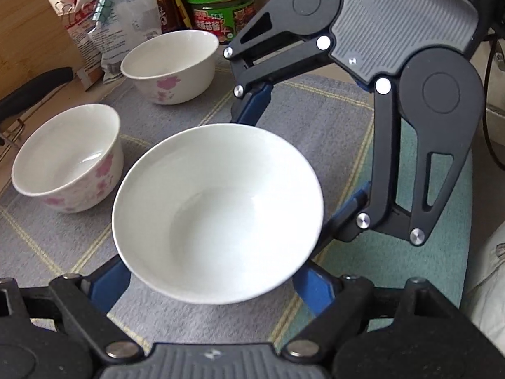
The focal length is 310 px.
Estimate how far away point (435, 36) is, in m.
0.094
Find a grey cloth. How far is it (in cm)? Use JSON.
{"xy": [22, 239], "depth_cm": 25.2}
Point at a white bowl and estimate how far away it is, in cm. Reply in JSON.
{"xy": [219, 213], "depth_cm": 18.3}
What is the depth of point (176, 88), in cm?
29.9
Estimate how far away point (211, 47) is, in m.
0.320
